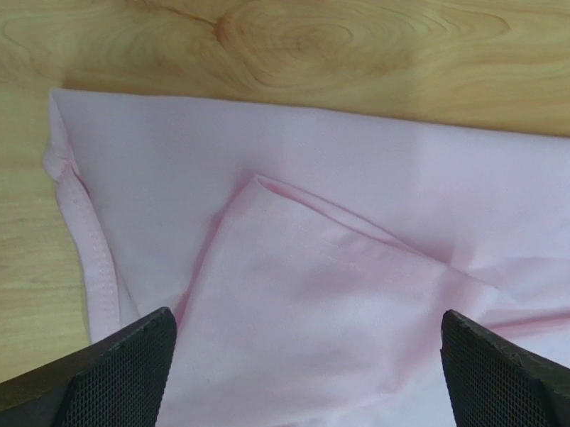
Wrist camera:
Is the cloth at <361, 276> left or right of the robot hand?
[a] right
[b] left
[a] right
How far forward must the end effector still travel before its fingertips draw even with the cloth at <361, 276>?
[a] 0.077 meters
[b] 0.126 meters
[a] 0.077 meters
